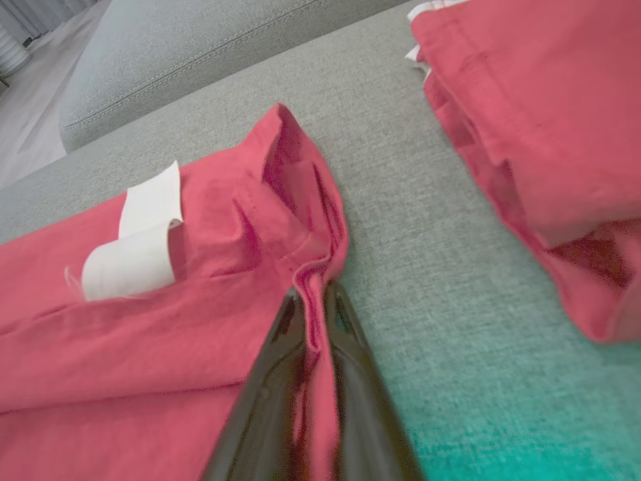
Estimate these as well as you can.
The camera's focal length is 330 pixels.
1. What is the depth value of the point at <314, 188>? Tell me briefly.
The point at <314, 188> lies at roughly 10.8cm from the camera.
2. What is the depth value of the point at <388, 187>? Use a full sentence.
From the look of it, the point at <388, 187> is 11.7cm from the camera.
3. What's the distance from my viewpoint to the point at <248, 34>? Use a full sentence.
The photo places the point at <248, 34> at a depth of 37.4cm.
